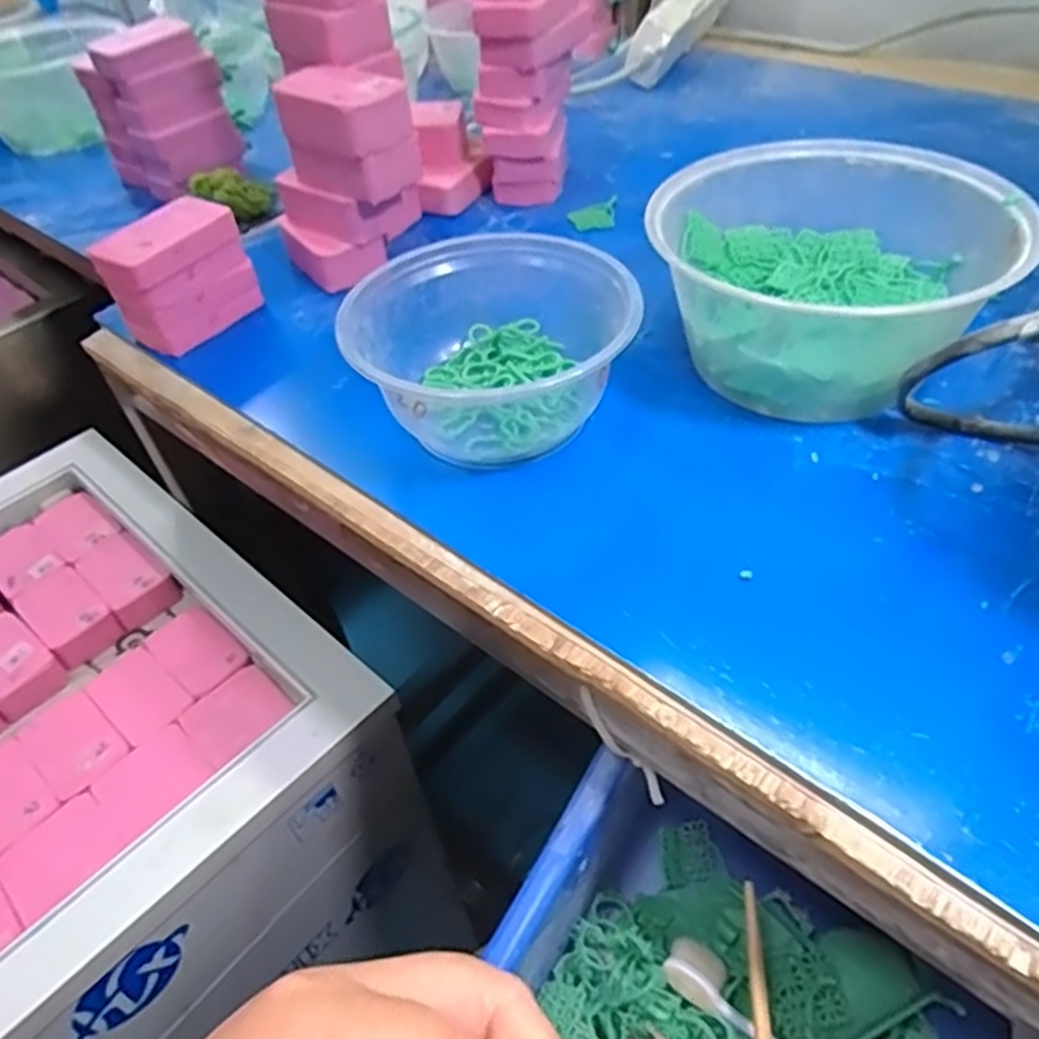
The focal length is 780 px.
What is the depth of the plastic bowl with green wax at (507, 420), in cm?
37.7
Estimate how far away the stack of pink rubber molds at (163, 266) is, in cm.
45.4
